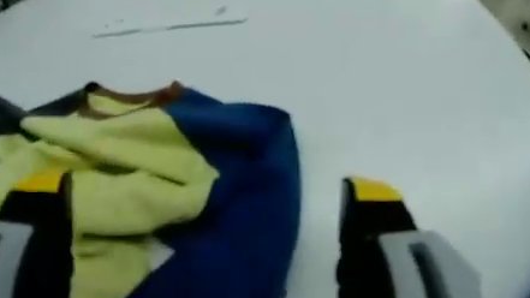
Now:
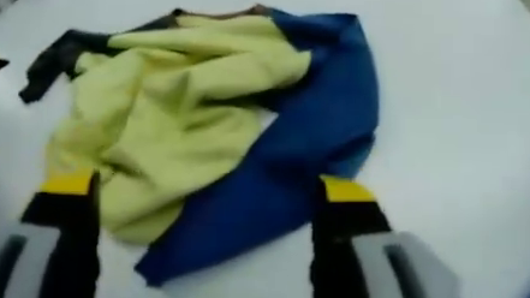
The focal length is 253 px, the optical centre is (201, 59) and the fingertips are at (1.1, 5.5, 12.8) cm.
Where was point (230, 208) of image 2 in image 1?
out of view
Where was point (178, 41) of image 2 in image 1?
[75, 141]
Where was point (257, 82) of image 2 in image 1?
[137, 223]
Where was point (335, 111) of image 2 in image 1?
[238, 257]
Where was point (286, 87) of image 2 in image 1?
[180, 223]
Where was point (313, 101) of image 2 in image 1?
[214, 240]
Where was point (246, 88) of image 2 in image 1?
[125, 228]
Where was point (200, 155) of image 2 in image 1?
[86, 291]
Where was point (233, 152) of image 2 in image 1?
[116, 294]
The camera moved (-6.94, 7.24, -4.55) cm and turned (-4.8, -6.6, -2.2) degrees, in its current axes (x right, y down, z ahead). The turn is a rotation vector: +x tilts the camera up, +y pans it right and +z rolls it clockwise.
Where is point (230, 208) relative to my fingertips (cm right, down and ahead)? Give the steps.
In image 1: out of view, so can't triangulate
Depth ≈ 13.8 cm
Right of the camera ≈ 1.8 cm
Down from the camera ≈ 9.3 cm
From the fingertips = (right, down, depth) − fingertips = (1.8, 9.3, 13.8) − (1.1, 5.5, 12.8) = (0.7, 3.8, 1.0) cm
Between the fingers? no
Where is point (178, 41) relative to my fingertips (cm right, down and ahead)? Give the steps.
In image 1: (75, 141)
Lens distortion: too large to triangulate
Depth ≈ 26.8 cm
Right of the camera = (x − centre x) × depth / focal length = (178 − 201) × 26.8 / 253 = -2.4 cm
Down from the camera = (y − centre y) × depth / focal length = (41 − 59) × 26.8 / 253 = -1.9 cm
From the fingertips = (right, down, depth) − fingertips = (-2.4, -1.9, 26.8) − (1.1, 5.5, 12.8) = (-3.5, -7.4, 14.0) cm
Between the fingers? no
